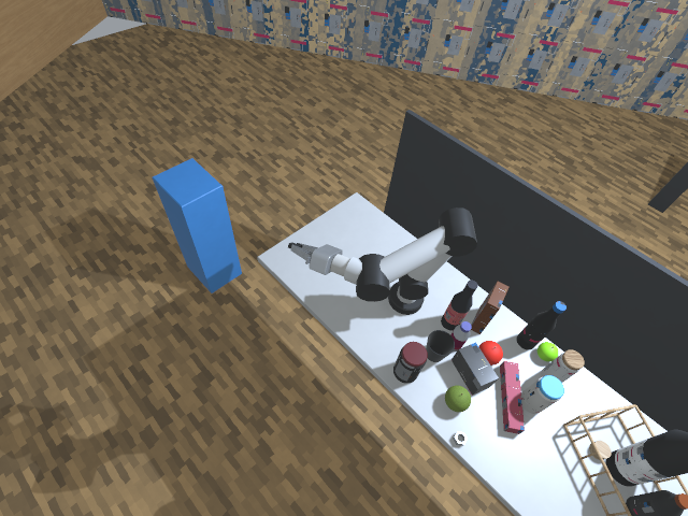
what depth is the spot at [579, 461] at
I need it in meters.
1.13 metres
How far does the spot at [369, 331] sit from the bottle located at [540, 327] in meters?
0.51 metres
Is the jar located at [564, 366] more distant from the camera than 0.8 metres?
yes
